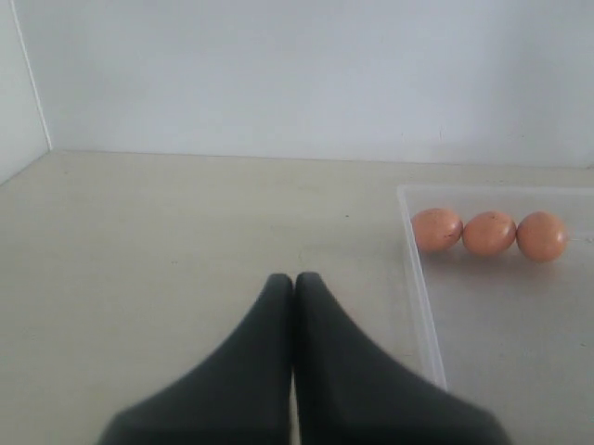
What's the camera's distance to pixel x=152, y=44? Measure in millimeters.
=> It's roughly 641 millimeters from the lens.
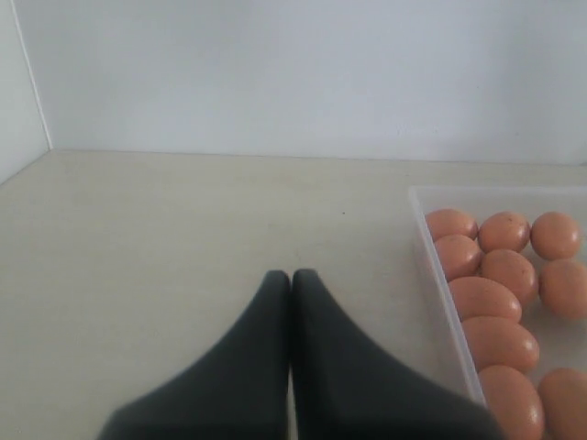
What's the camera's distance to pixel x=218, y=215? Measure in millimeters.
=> It's roughly 544 millimeters from the lens.
